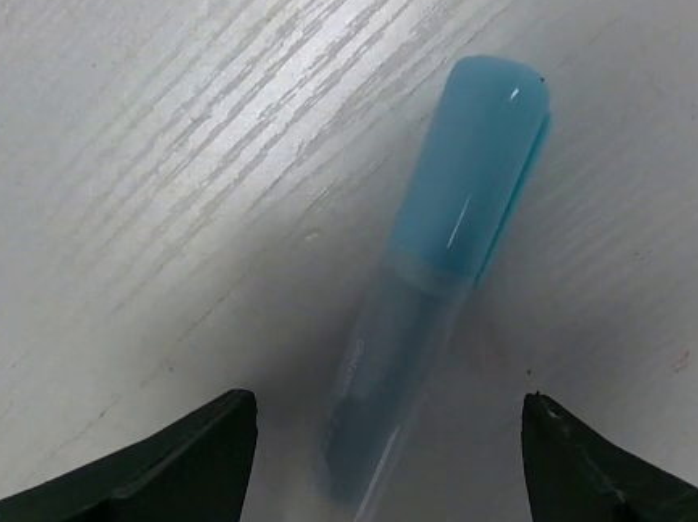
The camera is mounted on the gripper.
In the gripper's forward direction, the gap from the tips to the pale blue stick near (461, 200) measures 0.8 in.
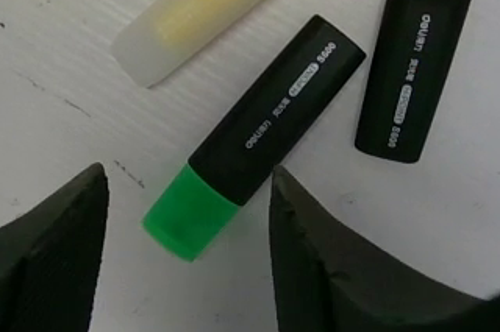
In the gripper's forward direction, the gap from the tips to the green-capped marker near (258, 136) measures 2.0 in.
